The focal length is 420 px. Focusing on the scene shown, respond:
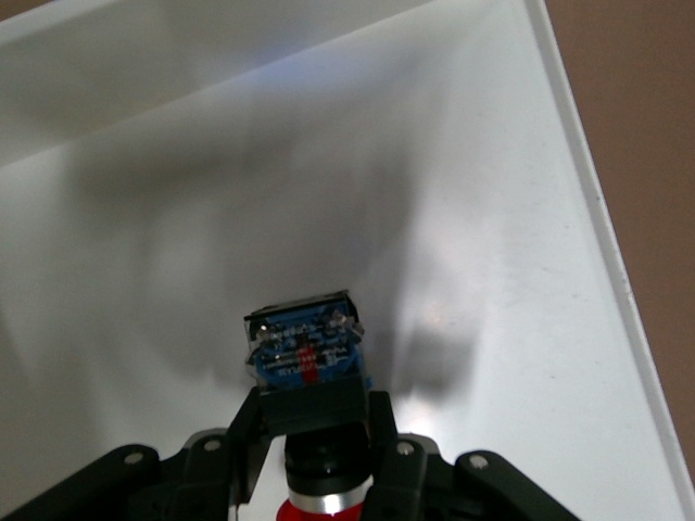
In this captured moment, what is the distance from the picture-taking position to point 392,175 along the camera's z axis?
0.153 m

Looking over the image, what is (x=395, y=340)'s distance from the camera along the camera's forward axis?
0.515 ft

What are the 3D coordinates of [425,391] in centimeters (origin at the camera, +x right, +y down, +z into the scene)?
(2.8, 4.9, 15.8)

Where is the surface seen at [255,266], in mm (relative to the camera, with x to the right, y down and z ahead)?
(-35, 2, 157)

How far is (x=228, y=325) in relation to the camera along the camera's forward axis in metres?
0.159

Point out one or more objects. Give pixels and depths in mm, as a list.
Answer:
- drawer floor (489, 217): 152 mm
- button (306, 351): 132 mm

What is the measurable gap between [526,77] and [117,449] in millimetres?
176

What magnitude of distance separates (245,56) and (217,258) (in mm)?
72

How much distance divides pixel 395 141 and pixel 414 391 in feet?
0.304

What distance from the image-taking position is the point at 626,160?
156 millimetres

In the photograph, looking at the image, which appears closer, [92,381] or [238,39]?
[238,39]

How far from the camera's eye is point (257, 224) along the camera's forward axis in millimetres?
156

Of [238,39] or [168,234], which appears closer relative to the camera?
[238,39]

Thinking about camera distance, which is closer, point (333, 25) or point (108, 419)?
point (333, 25)

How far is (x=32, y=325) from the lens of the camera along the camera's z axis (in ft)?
0.534

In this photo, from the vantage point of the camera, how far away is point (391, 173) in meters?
0.153

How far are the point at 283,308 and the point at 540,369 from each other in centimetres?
9.7

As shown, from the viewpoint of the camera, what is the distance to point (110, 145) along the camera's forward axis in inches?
6.15
